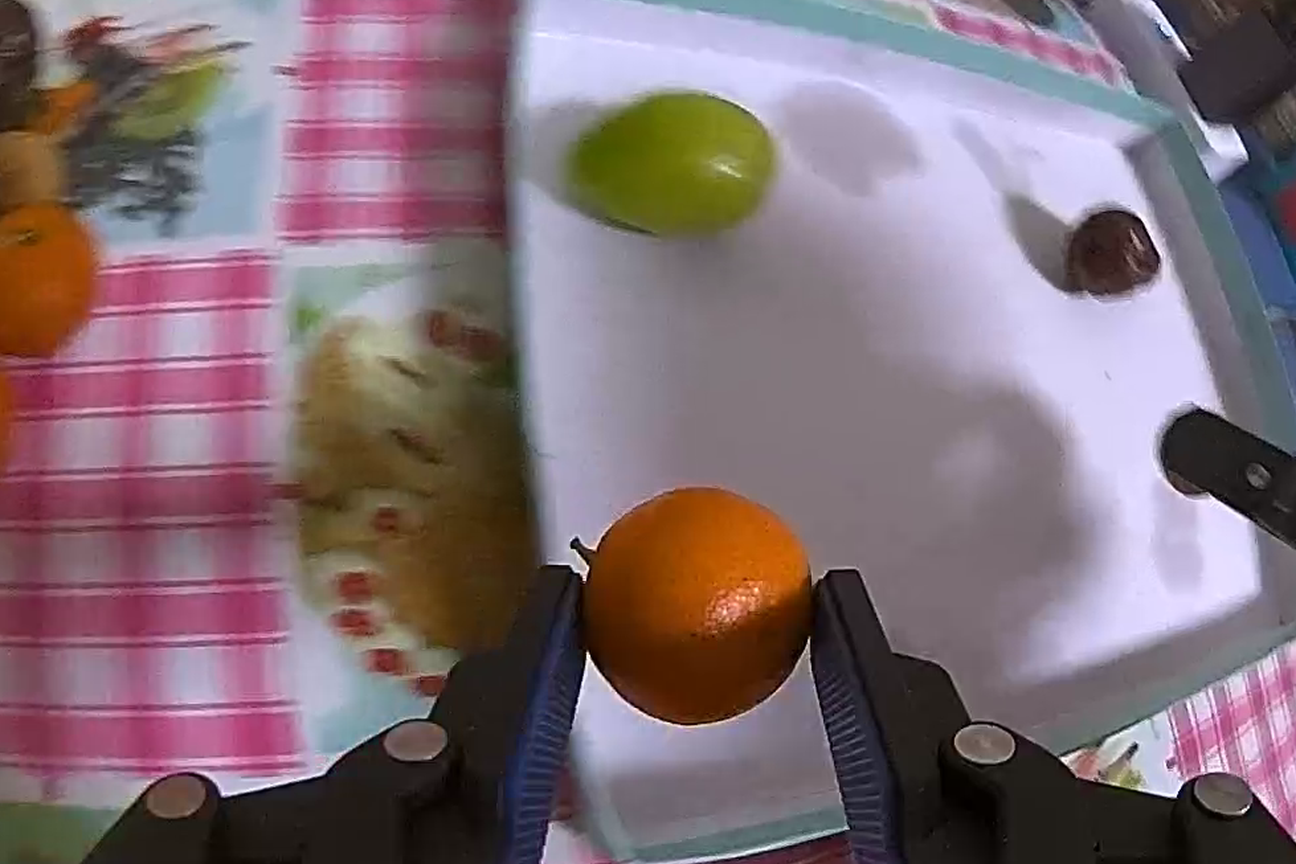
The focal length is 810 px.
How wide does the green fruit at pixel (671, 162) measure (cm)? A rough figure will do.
4

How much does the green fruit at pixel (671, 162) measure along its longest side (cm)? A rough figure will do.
5

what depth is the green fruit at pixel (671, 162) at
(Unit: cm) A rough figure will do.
19

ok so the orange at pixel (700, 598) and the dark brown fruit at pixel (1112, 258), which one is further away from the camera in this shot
dark brown fruit

